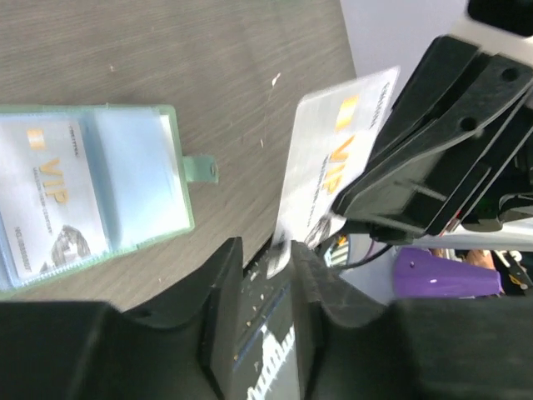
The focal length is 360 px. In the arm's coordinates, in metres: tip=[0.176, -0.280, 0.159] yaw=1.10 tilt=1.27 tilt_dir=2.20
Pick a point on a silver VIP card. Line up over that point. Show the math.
Silver VIP card: pixel (33, 146)
Spot straight below the gripper: (86, 247)
Offset right in the picture ≈ -0.037 m
Offset up in the picture ≈ 0.057 m
Picture right, in the arm's axes = (cos(yaw), sin(yaw)) = (cos(1.10), sin(1.10)) = (0.454, 0.891)
Picture up, in the arm's axes = (-sin(yaw), cos(yaw)) = (-0.891, 0.454)
Move = offset right × picture right + offset up × picture up = -0.037 × (0.454, 0.891) + 0.057 × (-0.891, 0.454) = (-0.068, -0.007) m
New position = tip + move = (0.176, -0.280) + (-0.068, -0.007) = (0.108, -0.287) m
Length of the move = √((-0.068)² + (-0.007)²) = 0.068 m
Lined up already (within 0.02 m)? 0.068 ≥ 0.02, so no
